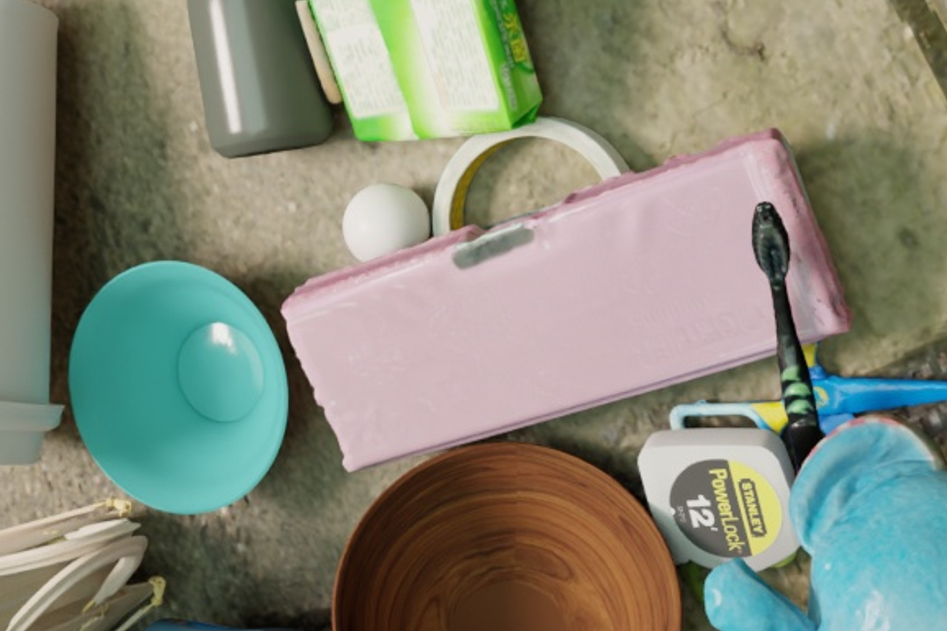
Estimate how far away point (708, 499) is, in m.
0.635
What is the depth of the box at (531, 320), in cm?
64.5
